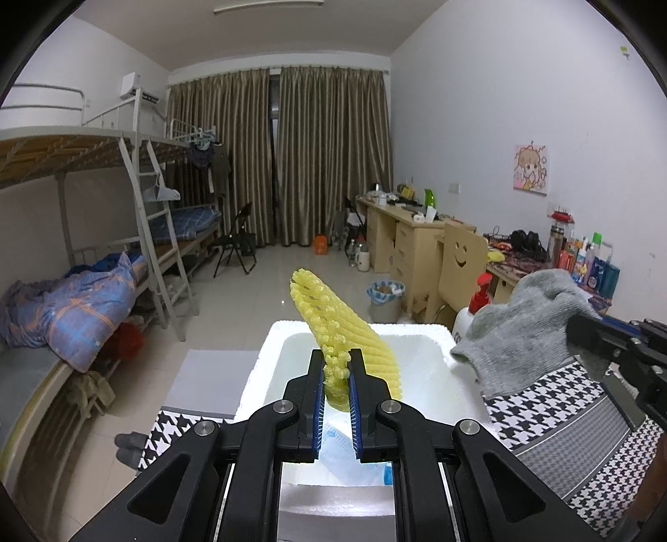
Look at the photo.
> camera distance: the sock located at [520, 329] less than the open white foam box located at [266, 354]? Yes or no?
yes
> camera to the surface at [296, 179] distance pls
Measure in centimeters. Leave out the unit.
335.1
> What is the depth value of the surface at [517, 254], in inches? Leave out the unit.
43.5
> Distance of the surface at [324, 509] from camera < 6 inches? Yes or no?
yes
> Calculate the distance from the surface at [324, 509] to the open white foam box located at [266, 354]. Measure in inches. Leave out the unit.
5.4
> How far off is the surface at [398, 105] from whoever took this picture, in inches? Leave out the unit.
111.5
